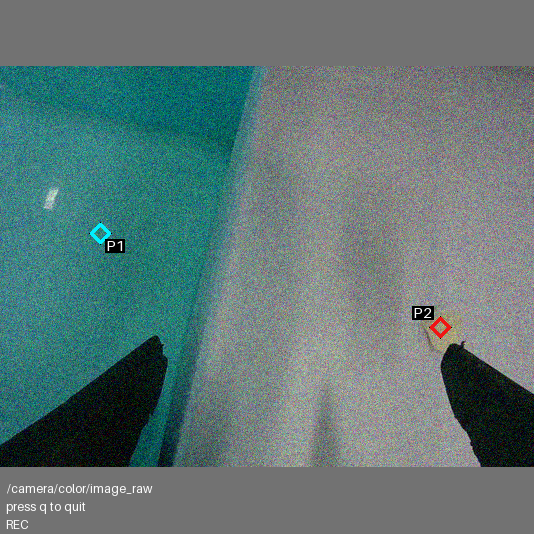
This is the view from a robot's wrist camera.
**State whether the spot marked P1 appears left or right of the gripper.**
left

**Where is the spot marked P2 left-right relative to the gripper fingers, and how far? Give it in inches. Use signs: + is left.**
-3.4

